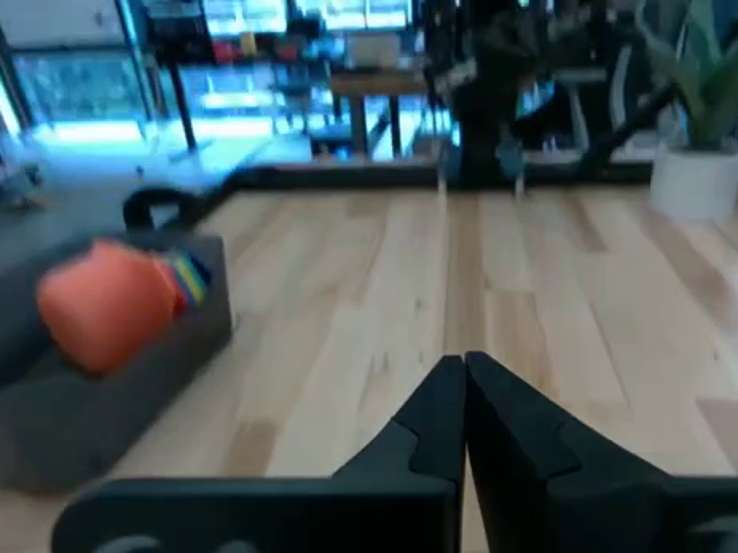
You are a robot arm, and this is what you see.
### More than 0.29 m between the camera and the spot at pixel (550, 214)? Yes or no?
Yes

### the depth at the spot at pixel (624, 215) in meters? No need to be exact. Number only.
0.65

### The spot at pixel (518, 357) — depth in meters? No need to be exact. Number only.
0.37

